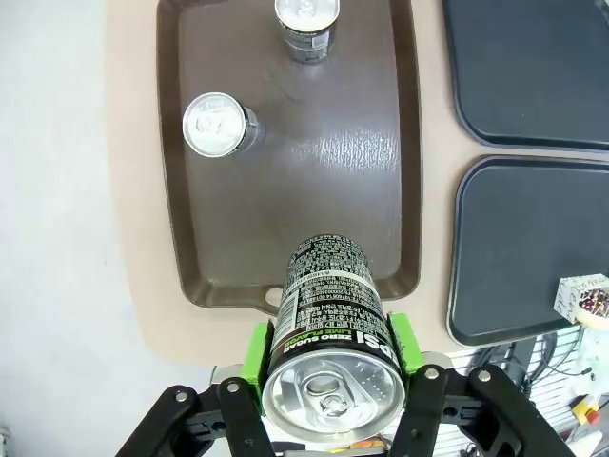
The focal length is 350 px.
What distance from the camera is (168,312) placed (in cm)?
44.1

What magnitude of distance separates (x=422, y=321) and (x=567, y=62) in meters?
0.421

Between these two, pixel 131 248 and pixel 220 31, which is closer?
pixel 220 31

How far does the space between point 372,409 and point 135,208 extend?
15.32 inches

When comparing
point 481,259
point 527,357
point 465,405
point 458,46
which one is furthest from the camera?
point 527,357

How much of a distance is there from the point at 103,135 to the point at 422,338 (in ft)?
1.678

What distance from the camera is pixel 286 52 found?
348mm

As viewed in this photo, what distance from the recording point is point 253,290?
420 millimetres

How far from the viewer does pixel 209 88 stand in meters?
0.359

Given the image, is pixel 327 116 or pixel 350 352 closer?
pixel 350 352

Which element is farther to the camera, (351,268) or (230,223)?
(230,223)

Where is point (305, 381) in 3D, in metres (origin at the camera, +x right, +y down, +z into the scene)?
(0.001, 0.048, 0.106)

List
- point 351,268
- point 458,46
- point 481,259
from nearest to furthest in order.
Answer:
point 351,268 → point 458,46 → point 481,259

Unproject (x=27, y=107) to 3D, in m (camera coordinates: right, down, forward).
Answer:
(-0.422, -0.192, 0.377)

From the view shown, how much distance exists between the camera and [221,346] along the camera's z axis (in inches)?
17.65

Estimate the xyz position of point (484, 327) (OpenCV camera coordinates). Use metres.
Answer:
(0.260, 0.136, 0.439)

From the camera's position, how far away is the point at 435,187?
38.8cm

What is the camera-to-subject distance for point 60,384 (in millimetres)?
953

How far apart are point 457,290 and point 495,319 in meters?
0.090

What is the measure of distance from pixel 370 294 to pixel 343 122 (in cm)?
27.0

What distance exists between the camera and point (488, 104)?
1.171 ft

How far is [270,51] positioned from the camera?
348 millimetres

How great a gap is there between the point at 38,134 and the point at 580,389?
1.359m
